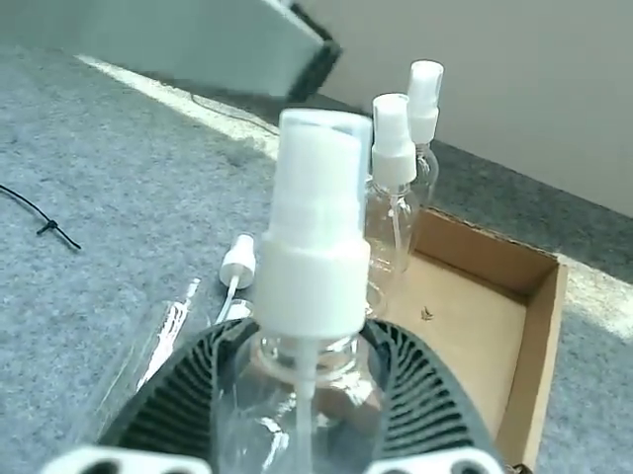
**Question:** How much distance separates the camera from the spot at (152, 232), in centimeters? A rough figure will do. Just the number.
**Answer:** 33

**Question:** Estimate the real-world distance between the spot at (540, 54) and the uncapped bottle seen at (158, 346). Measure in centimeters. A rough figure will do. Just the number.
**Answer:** 38

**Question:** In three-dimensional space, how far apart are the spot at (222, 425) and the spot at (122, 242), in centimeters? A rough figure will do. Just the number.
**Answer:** 27

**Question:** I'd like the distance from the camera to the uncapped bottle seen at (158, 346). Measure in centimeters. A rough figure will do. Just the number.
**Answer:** 26

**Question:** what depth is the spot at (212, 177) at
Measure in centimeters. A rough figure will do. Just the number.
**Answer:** 39

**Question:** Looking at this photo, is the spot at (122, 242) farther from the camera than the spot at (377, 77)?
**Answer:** No.

